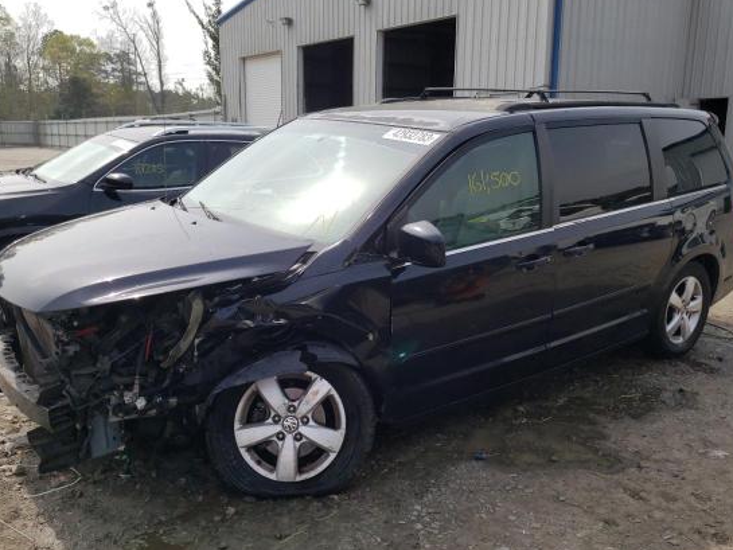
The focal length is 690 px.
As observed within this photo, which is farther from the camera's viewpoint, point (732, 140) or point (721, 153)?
point (732, 140)

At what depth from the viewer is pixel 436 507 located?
3123 mm

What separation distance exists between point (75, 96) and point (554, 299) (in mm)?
61153

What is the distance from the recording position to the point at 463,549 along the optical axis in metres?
2.83

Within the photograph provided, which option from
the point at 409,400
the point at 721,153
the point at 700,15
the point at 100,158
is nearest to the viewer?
the point at 409,400

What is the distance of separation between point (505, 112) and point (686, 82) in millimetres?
13647

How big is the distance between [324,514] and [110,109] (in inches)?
2466

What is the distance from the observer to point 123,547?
2845 millimetres

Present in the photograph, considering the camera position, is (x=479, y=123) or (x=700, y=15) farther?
(x=700, y=15)

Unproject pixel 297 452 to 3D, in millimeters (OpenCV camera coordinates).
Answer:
(-309, 803, 3100)

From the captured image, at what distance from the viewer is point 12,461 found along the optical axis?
3.51m

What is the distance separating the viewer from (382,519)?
303 cm

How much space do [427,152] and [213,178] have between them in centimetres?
159

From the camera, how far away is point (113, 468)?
3404mm

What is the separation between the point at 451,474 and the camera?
3405 millimetres

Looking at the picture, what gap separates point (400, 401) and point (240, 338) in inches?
34.8

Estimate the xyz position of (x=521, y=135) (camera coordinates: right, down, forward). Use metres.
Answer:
(0.85, -0.77, 3.77)

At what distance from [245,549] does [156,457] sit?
0.79 meters

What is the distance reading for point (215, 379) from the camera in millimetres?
2901

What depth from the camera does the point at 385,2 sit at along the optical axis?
1504 centimetres

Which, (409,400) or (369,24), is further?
(369,24)

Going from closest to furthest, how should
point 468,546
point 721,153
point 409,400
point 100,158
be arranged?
point 468,546
point 409,400
point 721,153
point 100,158

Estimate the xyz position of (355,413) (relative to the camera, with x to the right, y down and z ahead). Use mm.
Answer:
(-49, 642, 3175)
